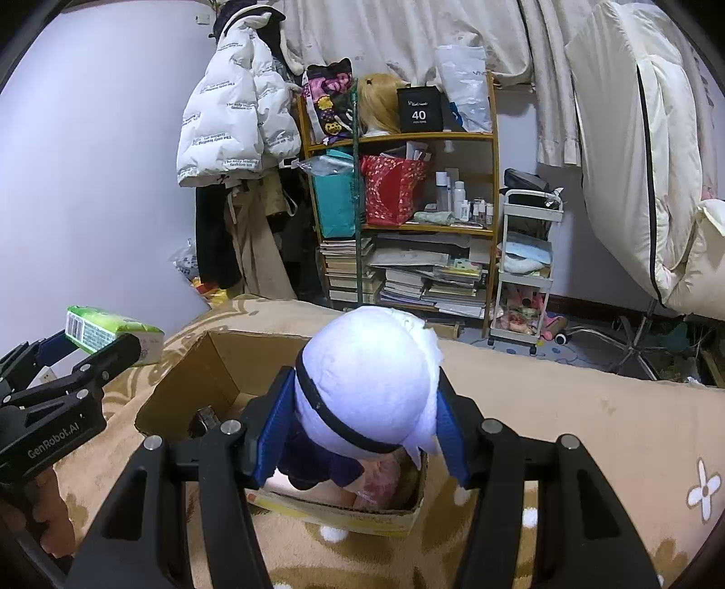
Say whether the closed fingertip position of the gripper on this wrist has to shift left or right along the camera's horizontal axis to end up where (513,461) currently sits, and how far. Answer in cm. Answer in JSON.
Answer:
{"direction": "right", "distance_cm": 3.9}

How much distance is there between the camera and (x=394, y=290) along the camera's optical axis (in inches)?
43.39

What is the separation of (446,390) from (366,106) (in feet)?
3.316

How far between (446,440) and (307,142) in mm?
1070

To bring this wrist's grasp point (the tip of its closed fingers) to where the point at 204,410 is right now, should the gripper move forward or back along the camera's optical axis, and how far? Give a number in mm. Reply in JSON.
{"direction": "forward", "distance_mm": 78}

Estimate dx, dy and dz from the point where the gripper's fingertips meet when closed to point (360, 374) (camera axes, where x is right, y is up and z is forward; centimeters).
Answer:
(-0.2, 1.0, -3.1)

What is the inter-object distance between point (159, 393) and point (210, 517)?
0.773 feet

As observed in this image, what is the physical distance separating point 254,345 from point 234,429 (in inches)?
8.52

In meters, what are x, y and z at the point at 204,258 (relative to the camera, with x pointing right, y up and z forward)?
(-0.648, 0.173, 1.017)

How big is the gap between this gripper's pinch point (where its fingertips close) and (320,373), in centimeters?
3.3

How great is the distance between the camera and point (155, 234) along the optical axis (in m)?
0.967

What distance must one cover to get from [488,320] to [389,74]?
3.266 feet

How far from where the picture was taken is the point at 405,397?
3.82 inches

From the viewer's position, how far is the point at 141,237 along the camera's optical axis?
2.994ft

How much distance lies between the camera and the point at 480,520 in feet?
0.138

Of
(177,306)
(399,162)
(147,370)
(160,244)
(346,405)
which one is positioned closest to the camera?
(346,405)

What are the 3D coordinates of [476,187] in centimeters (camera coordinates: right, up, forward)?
(44.9, 44.4, 97.0)

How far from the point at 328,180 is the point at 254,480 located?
96.8cm

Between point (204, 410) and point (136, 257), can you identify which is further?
point (136, 257)

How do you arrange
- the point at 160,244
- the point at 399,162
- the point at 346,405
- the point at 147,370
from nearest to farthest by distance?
the point at 346,405 → the point at 147,370 → the point at 399,162 → the point at 160,244

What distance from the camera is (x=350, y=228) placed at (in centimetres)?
100.1

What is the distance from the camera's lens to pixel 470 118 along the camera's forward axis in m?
0.690

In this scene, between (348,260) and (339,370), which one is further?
(348,260)

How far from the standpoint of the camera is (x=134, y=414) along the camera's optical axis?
0.964 ft

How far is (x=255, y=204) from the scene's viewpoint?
1026 millimetres

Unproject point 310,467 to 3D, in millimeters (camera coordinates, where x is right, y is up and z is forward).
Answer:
(-23, -76, 110)

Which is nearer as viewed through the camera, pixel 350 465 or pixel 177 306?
pixel 350 465
